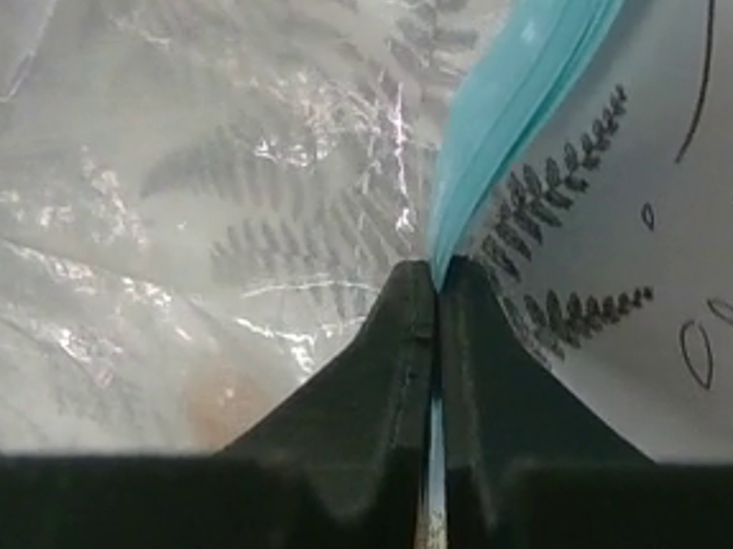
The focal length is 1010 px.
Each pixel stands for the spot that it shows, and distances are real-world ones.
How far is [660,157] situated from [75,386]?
6.68 inches

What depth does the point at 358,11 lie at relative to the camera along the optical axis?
149mm

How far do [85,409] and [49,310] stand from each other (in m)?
0.027

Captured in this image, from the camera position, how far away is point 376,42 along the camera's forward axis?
149mm

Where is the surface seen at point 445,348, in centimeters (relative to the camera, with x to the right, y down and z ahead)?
(0.9, 0.8, 10.9)

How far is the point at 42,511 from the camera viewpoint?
0.115 feet

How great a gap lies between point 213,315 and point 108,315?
1.43 inches

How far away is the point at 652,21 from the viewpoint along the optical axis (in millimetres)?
119

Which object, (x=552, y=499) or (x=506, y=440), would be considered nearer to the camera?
(x=552, y=499)

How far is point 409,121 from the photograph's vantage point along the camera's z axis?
0.493 feet

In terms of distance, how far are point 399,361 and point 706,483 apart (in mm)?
70

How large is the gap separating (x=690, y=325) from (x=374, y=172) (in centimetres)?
5.4

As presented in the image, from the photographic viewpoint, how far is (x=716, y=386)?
13.5 cm

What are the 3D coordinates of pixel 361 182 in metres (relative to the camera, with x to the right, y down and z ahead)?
(-0.001, -0.015, 0.162)

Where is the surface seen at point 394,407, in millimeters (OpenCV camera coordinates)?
(3, 12, 92)

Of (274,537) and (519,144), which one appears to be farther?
(519,144)

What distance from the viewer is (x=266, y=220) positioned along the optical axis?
0.181 m

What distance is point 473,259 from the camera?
15.1cm

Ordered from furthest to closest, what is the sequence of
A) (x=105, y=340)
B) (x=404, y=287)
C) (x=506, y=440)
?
(x=105, y=340) > (x=404, y=287) > (x=506, y=440)

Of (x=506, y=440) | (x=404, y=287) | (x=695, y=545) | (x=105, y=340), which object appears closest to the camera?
(x=695, y=545)

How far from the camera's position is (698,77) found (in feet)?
0.388

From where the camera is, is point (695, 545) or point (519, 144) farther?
point (519, 144)

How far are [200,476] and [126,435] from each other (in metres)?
0.218
